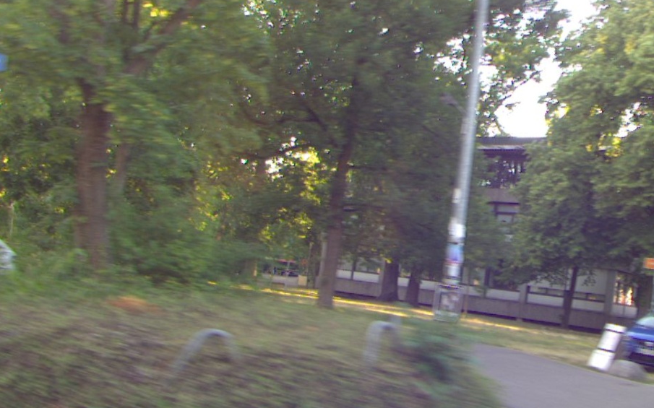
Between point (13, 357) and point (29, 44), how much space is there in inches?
154

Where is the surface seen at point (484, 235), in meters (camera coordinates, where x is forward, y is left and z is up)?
(18.12, -4.05, -0.74)

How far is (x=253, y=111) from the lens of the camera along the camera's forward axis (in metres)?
20.3

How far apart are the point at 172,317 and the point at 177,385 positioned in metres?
1.95

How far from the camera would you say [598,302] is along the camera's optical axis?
139 feet

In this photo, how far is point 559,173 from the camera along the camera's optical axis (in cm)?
2766

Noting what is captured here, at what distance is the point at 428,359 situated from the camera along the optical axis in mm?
6947

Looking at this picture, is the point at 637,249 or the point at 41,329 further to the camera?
the point at 637,249

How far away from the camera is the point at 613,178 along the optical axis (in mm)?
26232

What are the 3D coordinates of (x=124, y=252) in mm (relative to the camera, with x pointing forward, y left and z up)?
(11530, 2957, -742)

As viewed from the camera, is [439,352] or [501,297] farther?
[501,297]

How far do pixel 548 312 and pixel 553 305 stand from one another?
0.56m

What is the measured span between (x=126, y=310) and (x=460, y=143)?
1295 centimetres

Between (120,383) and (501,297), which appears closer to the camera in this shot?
(120,383)

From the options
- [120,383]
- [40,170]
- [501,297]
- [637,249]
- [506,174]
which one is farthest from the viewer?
[506,174]

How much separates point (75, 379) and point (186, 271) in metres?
5.48

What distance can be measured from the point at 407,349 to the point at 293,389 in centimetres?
120

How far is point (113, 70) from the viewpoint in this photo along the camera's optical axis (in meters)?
12.8

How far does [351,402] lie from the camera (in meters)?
6.23

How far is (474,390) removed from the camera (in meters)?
7.33

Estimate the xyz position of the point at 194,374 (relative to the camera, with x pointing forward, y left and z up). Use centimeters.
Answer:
(644, 114, -144)

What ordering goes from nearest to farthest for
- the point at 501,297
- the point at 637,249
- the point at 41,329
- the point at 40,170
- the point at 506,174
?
the point at 41,329, the point at 637,249, the point at 40,170, the point at 501,297, the point at 506,174

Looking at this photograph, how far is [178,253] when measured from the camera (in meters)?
12.0
